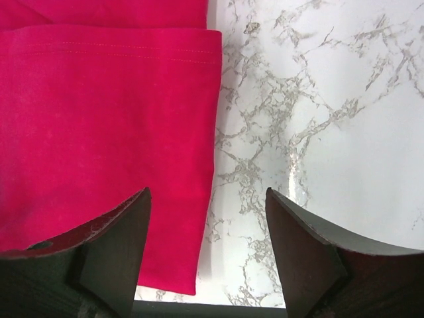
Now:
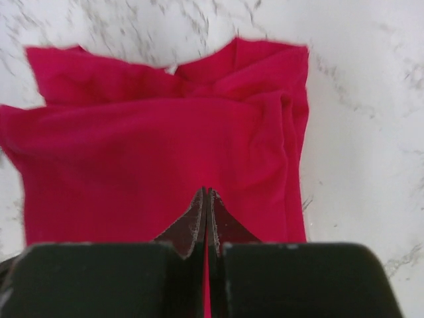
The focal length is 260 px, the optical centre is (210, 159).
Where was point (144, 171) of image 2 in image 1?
out of view
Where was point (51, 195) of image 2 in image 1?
out of view
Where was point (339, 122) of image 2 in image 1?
out of view
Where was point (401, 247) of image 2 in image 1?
out of view
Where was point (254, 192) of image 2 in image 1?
out of view
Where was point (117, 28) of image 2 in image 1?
out of view
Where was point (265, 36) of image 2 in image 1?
out of view
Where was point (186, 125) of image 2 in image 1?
out of view
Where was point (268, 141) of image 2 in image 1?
out of view
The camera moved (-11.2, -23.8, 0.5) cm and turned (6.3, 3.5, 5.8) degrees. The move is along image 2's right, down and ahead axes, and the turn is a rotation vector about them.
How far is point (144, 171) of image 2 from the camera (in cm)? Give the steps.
Same point in image 1: out of view, so can't triangulate
Depth by eye ≈ 18.7 cm
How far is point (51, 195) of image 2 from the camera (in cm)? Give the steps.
Same point in image 1: out of view, so can't triangulate
Depth by eye ≈ 18.8 cm
